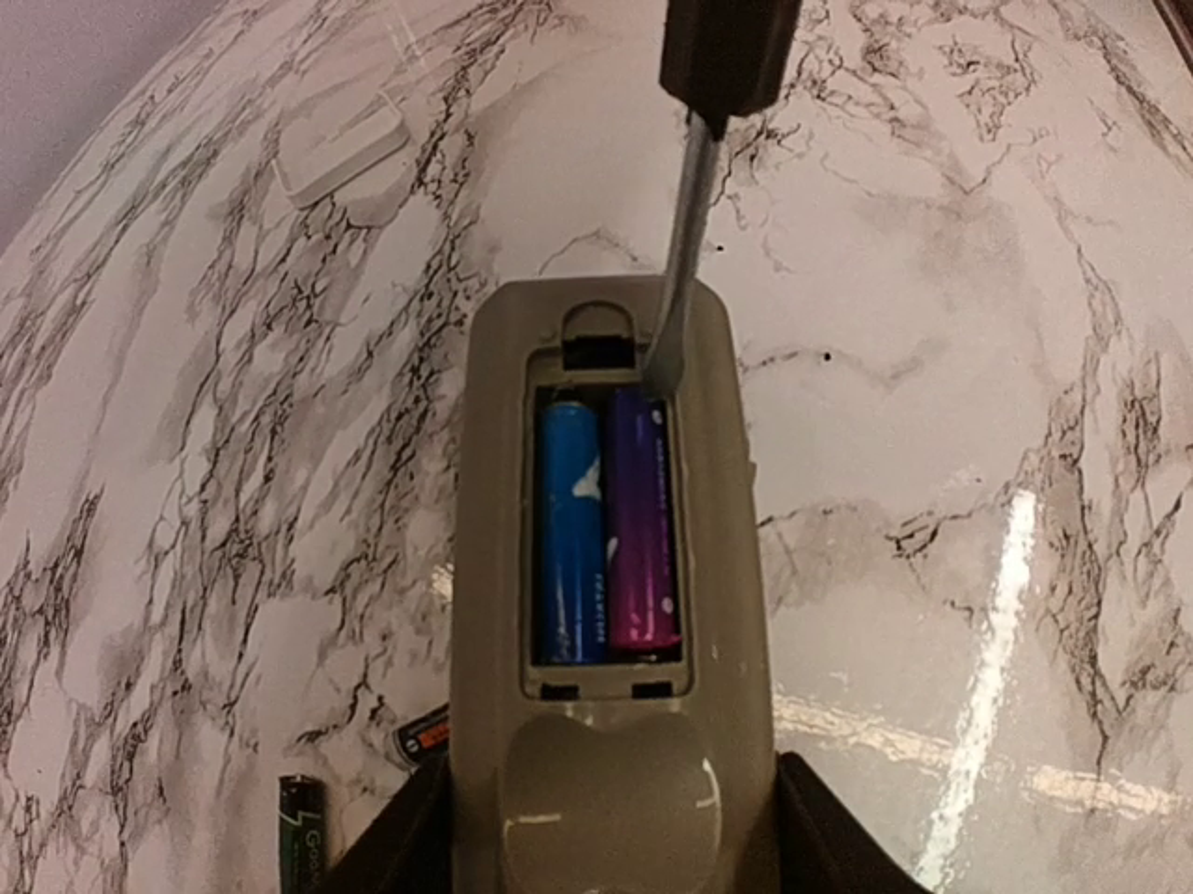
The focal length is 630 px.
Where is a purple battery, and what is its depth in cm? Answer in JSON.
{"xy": [644, 613], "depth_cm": 8.7}
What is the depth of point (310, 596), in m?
0.152
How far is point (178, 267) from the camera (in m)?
0.222
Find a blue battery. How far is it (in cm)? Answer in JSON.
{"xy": [573, 634], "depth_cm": 8.7}
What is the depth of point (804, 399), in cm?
14.8
